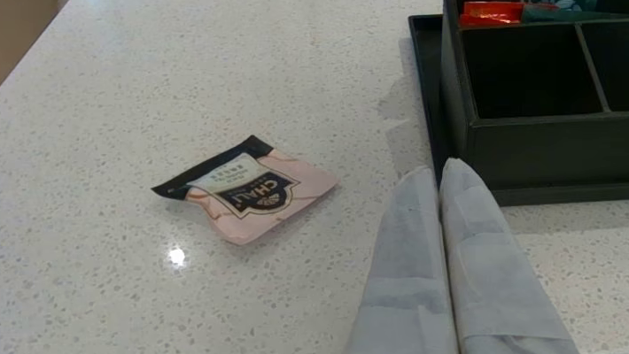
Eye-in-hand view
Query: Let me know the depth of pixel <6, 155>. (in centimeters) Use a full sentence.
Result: The z-distance from the camera to pixel <6, 155> is 45.4 centimeters.
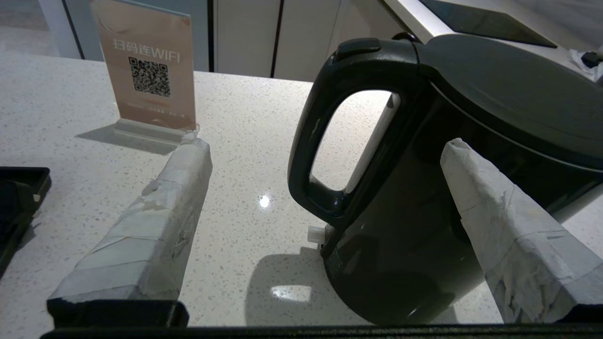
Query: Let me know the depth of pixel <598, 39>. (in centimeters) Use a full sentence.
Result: The z-distance from the camera to pixel <598, 39> is 107.9 centimeters.
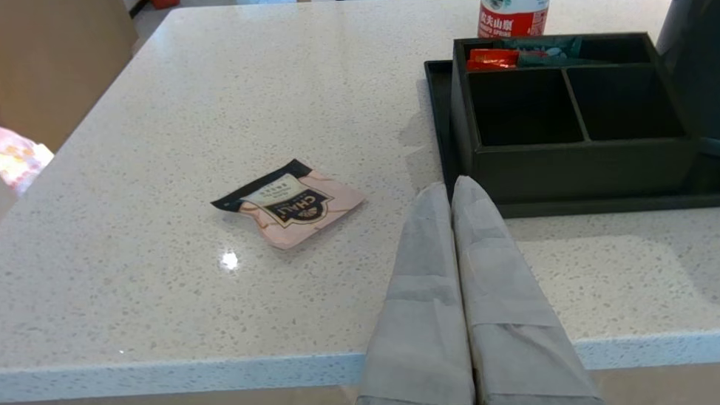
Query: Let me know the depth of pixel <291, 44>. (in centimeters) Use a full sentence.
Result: The z-distance from the camera to pixel <291, 44> is 61.3 centimeters.
